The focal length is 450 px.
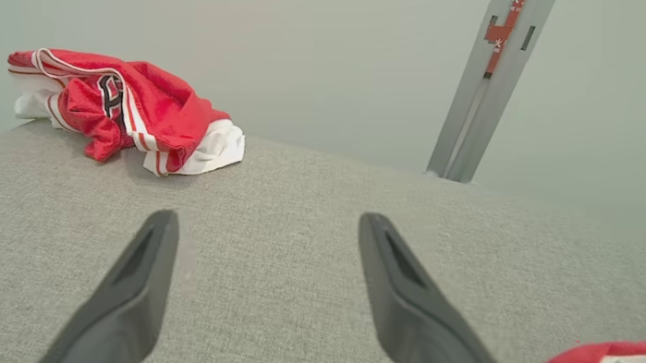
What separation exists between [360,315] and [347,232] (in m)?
0.085

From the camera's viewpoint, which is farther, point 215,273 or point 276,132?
point 276,132

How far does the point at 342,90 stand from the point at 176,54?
0.929 feet

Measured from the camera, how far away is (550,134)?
2.520 feet

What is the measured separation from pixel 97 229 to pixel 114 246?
0.072 feet

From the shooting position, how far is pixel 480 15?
70.4 centimetres

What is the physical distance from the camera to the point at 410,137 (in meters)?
0.790

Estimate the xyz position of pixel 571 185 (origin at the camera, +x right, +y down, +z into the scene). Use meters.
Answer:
(0.403, 0.007, 0.802)

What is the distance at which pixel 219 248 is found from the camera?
29.7cm

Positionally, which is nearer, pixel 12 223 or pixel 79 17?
pixel 12 223

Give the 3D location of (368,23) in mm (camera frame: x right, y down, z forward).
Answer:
(66, -240, 713)

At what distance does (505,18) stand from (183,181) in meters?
0.559

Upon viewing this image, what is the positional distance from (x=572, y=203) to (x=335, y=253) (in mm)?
637

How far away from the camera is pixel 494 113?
0.761 meters

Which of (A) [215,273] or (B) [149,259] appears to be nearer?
(B) [149,259]

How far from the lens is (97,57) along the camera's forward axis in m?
0.406

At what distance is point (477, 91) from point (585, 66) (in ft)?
0.484

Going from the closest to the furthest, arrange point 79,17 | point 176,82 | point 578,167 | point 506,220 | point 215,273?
point 215,273 → point 176,82 → point 506,220 → point 79,17 → point 578,167

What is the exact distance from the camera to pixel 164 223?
0.314 feet

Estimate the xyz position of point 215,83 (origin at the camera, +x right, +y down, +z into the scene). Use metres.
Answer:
(-0.184, -0.169, 0.762)

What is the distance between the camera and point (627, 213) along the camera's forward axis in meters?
0.816

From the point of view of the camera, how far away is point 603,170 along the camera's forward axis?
31.03 inches

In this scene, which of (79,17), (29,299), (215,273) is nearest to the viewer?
(29,299)
